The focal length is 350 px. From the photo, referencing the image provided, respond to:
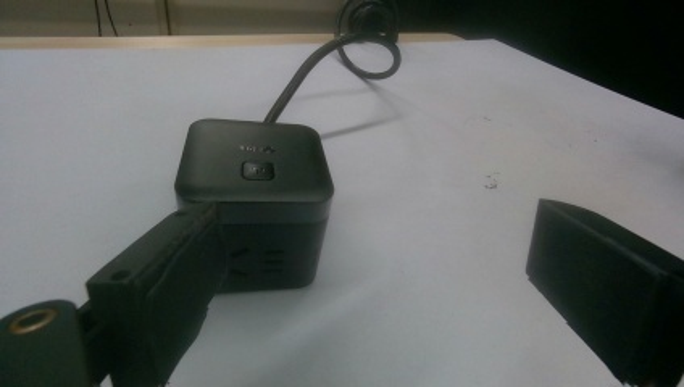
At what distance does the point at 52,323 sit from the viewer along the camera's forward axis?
0.175ft

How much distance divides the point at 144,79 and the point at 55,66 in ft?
0.22

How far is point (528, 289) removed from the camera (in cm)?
19.5

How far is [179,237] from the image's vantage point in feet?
0.24

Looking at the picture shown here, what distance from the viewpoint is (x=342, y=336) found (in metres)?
0.15

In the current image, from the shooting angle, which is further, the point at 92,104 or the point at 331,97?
the point at 331,97

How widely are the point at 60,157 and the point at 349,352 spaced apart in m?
0.20

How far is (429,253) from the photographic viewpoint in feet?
0.66

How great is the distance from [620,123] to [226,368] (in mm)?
531

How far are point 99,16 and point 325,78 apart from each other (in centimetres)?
118.9

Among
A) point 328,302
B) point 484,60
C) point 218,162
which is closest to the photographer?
point 218,162

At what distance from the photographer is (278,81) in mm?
342

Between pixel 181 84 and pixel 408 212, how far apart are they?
0.733 ft

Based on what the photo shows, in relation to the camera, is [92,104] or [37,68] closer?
[92,104]

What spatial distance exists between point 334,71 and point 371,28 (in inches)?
7.10

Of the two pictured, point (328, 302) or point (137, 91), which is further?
point (137, 91)

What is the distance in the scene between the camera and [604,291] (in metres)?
0.07

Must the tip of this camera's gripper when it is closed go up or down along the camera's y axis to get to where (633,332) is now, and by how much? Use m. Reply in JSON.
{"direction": "down", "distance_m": 0.018}

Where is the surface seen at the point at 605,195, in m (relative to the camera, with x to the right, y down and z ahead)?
(0.224, 0.002, 0.292)

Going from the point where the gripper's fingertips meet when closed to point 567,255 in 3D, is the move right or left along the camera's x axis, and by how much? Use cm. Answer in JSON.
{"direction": "right", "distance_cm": 4.0}

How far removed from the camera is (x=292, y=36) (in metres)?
0.52

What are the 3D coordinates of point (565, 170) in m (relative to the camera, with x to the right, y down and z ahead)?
(0.204, -0.021, 0.314)

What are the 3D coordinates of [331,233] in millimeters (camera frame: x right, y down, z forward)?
(-5, 23, 200)

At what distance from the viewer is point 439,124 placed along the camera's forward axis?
1.107 ft

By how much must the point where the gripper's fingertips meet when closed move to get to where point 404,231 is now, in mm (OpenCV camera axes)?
(28, 17, 100)

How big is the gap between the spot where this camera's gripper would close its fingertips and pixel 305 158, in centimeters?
5.0

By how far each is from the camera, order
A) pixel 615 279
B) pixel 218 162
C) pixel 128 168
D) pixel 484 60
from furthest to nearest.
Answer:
1. pixel 484 60
2. pixel 128 168
3. pixel 218 162
4. pixel 615 279
